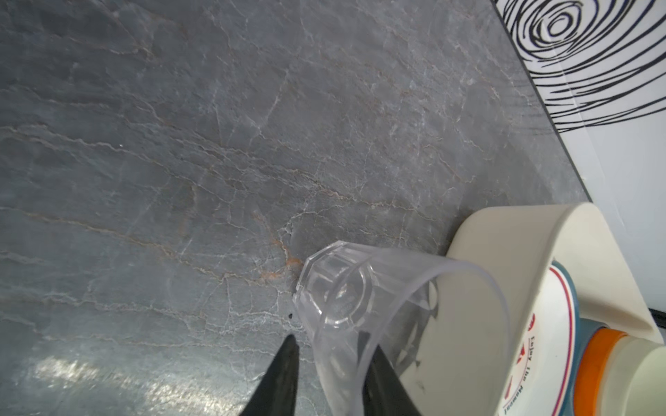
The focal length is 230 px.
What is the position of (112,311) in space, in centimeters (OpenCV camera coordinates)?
(-10.7, 4.5, 11.4)

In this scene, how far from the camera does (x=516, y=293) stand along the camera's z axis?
0.144 meters

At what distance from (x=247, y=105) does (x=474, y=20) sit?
224 mm

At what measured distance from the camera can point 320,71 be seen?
15.2 centimetres

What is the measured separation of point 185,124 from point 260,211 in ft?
0.189

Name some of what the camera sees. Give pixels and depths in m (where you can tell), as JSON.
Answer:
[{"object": "plastic bin", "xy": [505, 234], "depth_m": 0.169}, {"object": "clear cup", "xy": [359, 288]}]

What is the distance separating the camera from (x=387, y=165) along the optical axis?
0.181 metres

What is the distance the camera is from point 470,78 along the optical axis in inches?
8.51

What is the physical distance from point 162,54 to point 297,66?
0.230 feet

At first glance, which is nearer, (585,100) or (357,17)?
(357,17)

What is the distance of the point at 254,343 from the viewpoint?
0.145 meters

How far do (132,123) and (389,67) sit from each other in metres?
0.165

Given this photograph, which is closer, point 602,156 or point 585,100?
point 585,100

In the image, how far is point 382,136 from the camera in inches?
6.95

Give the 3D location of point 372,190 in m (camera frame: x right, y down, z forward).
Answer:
(0.032, -0.015, 0.176)

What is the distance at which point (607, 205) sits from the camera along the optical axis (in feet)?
1.298

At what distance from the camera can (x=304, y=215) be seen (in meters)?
0.154

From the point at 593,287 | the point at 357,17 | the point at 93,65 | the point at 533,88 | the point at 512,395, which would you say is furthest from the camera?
the point at 533,88
